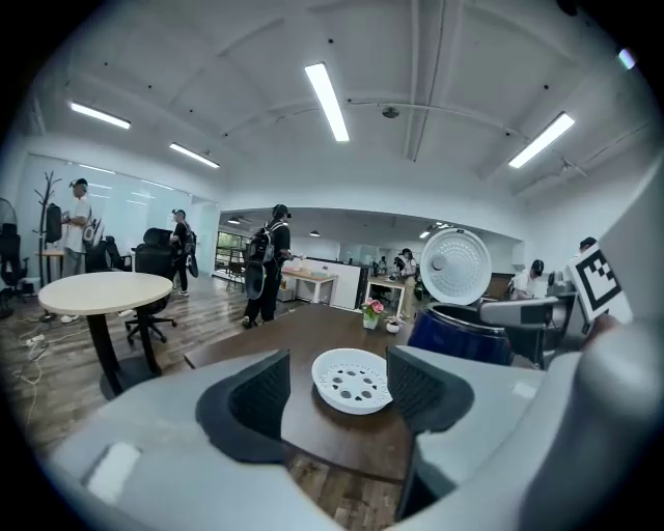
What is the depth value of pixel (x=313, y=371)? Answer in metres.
0.33 m.
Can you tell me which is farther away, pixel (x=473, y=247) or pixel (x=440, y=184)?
Pixel (x=440, y=184).
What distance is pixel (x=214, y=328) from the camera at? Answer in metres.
1.64 m.
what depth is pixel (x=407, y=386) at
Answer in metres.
0.07 m.
